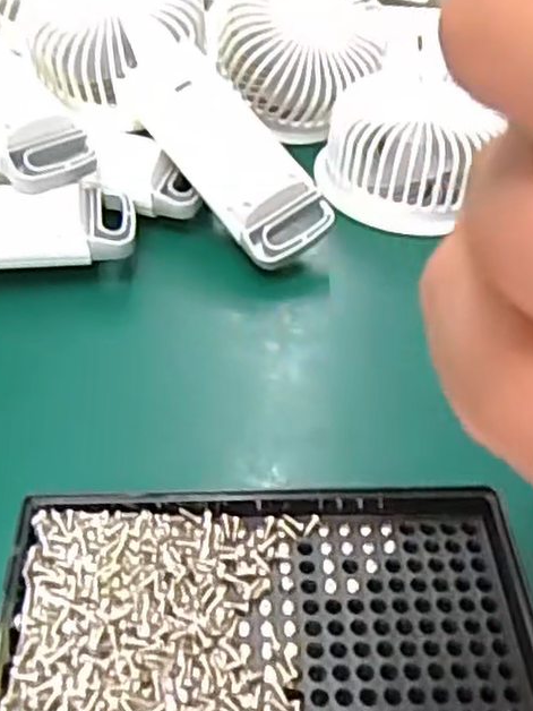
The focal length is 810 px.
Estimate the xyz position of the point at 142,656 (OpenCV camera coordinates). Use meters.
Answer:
(-0.031, 0.075, 0.201)

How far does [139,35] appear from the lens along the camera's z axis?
1.136 feet

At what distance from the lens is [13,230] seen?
314mm

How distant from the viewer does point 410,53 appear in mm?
397

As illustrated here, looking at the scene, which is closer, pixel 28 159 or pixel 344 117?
pixel 28 159

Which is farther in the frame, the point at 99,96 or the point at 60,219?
the point at 99,96

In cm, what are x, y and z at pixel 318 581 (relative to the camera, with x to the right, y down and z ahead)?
(1.4, 6.2, 22.4)

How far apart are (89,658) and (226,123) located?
0.225m

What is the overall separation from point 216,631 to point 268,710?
0.077ft

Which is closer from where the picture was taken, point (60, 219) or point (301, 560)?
point (301, 560)

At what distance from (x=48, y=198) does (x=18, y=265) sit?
29mm

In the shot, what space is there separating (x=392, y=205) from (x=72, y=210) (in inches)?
5.39

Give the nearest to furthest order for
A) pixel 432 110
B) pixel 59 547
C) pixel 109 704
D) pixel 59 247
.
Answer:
1. pixel 109 704
2. pixel 59 547
3. pixel 59 247
4. pixel 432 110

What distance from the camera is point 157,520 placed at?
23.1 cm

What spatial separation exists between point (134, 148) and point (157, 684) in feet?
0.802

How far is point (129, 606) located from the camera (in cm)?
20.8

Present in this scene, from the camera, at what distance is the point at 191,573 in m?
0.221

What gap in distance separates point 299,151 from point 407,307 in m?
0.114

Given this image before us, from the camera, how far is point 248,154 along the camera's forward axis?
0.334 m

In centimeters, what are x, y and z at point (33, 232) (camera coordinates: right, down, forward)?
(-9.1, -4.8, 31.3)

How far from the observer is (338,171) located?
370 millimetres

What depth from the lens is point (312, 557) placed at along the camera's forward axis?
229 mm

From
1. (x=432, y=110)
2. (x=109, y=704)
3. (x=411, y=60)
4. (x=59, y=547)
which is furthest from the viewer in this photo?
(x=411, y=60)
